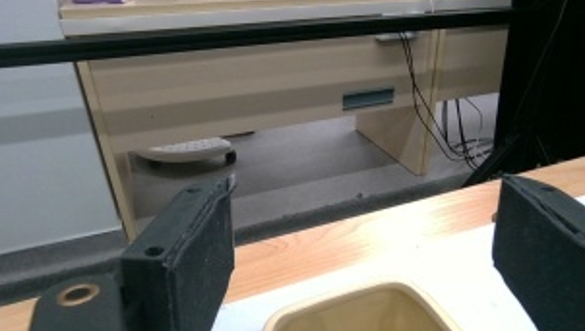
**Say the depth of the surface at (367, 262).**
39 centimeters.

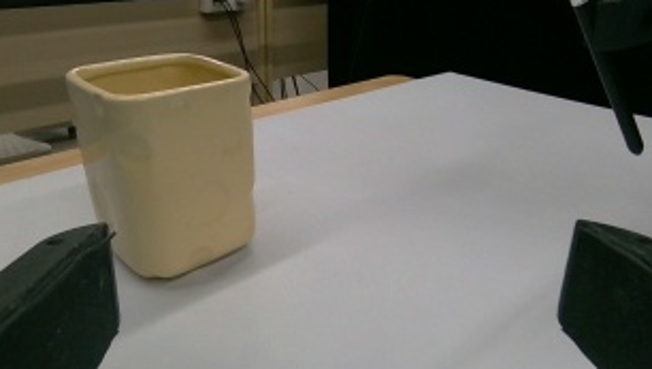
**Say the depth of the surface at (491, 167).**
43 centimeters.

